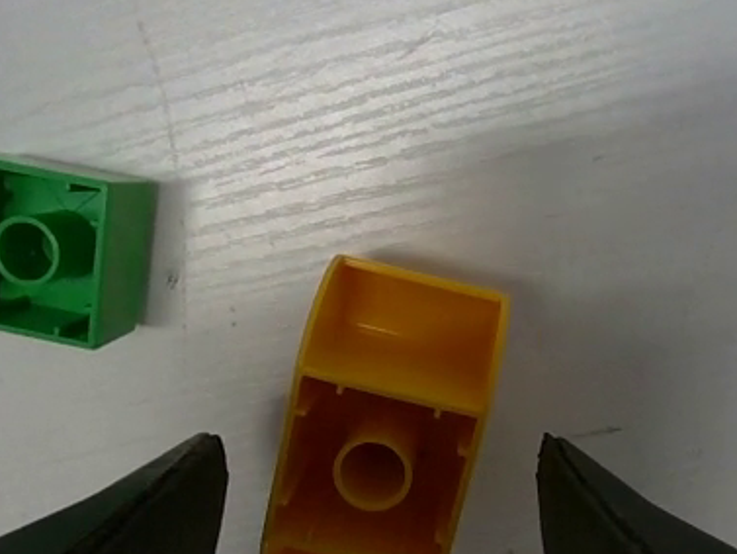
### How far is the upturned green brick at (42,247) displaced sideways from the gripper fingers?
6.8 centimeters to the left.

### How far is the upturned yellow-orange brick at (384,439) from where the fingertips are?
2.6 centimeters.

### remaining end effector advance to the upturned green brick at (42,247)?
3.4 centimeters.

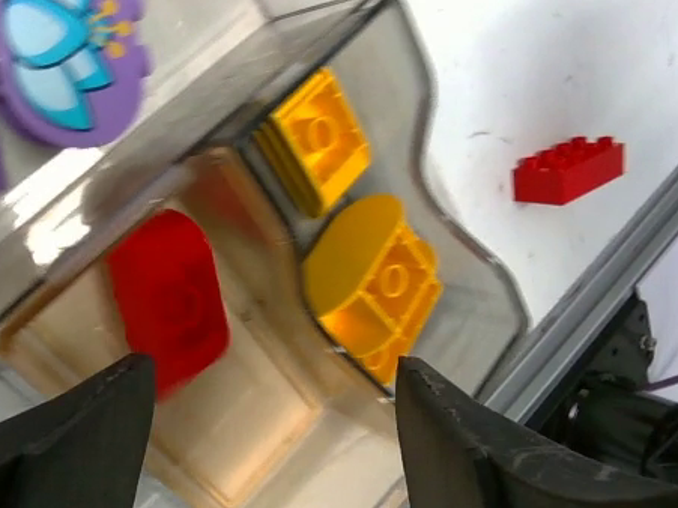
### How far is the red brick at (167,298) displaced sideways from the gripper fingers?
3.8 centimeters to the left.

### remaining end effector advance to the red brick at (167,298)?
4.8 centimeters.

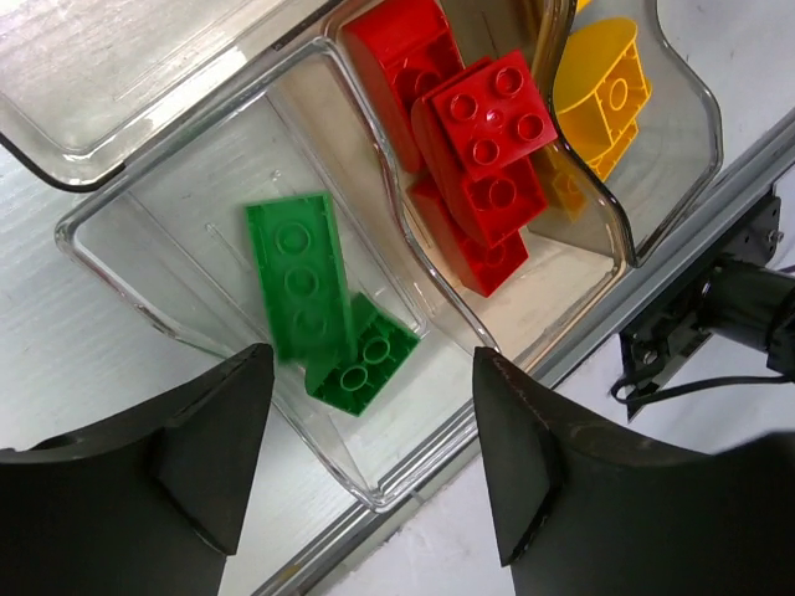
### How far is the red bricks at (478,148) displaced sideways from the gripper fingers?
3.5 centimeters to the right.

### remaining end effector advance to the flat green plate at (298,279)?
4.2 centimeters.

